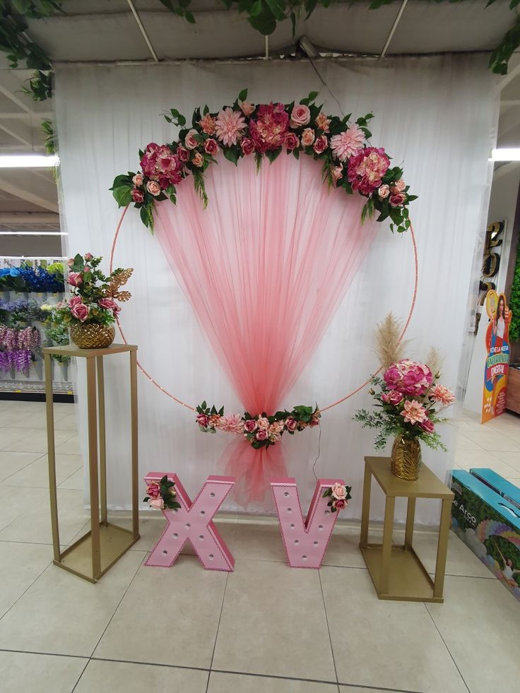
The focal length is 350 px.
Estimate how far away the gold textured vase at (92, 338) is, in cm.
154.5
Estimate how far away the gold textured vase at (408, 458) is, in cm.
159.9
